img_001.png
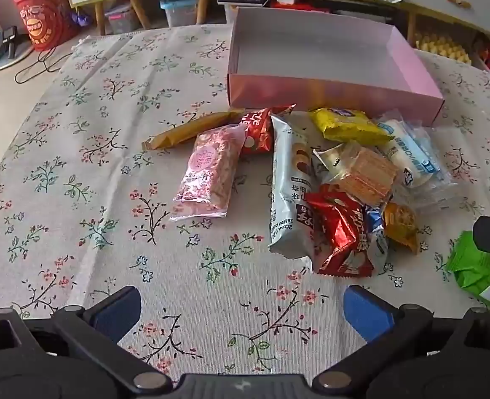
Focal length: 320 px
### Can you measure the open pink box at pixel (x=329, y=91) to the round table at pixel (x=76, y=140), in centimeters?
28.3 cm

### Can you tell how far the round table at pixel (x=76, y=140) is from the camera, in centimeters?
Close to 31.5 cm.

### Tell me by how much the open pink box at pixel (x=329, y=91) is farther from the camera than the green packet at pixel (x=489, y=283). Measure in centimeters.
Around 12.1 cm deeper.

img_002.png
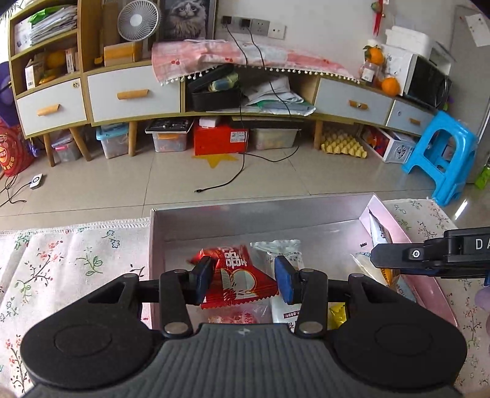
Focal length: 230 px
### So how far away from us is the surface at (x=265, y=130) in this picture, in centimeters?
Depth: 94.9 cm.

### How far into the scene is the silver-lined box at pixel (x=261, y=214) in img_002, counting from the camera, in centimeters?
I'd say 22.2 cm.

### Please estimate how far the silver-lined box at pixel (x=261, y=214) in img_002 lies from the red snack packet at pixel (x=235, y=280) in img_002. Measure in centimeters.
9.6 cm or so.

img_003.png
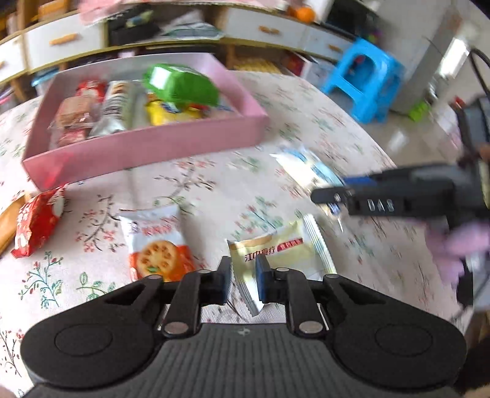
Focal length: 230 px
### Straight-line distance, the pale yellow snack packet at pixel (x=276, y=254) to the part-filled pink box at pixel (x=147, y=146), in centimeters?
Around 15.3 cm.

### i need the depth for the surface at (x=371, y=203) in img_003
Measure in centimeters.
I'd say 13.9 cm.

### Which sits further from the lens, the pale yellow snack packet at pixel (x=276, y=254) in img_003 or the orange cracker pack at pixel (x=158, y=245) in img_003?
The pale yellow snack packet is further away.

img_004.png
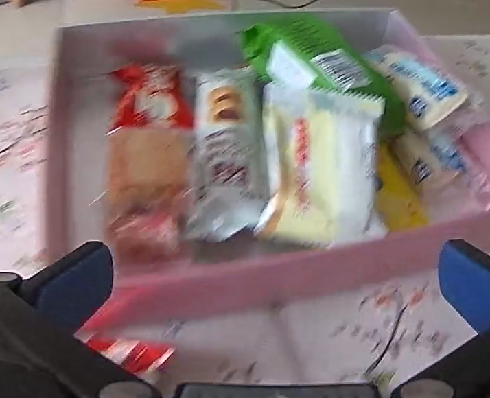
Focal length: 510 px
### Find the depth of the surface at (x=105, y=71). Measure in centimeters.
Roughly 34.3 cm from the viewpoint.

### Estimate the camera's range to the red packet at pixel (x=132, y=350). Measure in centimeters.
Somewhere near 20.8 cm.

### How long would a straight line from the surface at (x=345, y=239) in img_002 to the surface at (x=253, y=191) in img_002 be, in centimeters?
The distance is about 58.7 cm.

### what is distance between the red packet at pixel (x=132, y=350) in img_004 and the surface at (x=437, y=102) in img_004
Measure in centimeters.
About 22.0 cm, straight-line.

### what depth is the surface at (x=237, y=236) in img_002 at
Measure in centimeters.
Looks like 23.0 cm.

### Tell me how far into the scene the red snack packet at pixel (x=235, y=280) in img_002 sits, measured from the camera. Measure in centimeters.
About 13.7 cm from the camera.

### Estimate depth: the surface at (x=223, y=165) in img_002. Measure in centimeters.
90.8 cm.

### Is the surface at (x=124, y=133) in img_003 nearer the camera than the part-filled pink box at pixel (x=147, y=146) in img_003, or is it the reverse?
I'd say the surface at (x=124, y=133) in img_003.

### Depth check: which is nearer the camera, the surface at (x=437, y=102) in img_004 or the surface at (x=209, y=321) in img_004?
That would be the surface at (x=209, y=321) in img_004.

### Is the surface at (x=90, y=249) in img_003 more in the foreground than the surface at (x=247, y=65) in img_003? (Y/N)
Y

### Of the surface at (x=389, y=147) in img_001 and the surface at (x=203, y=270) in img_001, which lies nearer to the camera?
The surface at (x=203, y=270) in img_001 is nearer.

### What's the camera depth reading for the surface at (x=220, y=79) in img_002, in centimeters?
It's about 72.2 cm away.

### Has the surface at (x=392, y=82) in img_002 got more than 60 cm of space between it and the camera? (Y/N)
Y

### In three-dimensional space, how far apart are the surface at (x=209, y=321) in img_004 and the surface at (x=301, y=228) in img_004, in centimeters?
Roughly 6.3 cm.

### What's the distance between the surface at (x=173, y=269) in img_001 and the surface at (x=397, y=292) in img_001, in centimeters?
My estimate is 18.0 cm.

